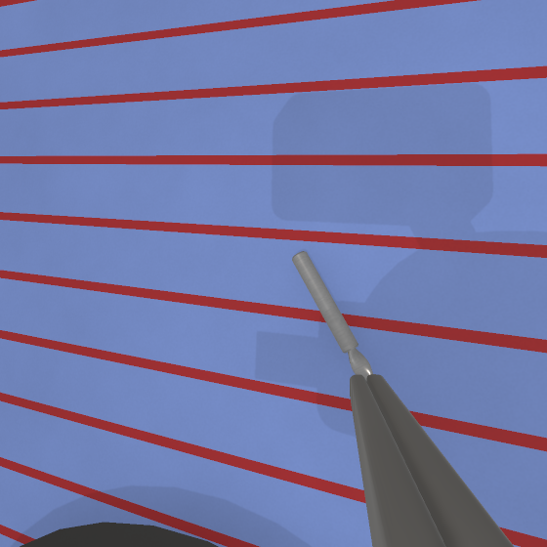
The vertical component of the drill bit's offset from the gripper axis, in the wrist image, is 14 mm up.
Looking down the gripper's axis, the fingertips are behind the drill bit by 15 mm.
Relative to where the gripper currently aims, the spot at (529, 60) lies 46 mm right and 85 mm up.
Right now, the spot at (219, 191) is 80 mm from the gripper tips.
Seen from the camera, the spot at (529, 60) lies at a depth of 117 mm.
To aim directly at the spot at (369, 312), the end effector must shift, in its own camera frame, up.
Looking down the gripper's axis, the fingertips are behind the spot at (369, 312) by 17 mm.
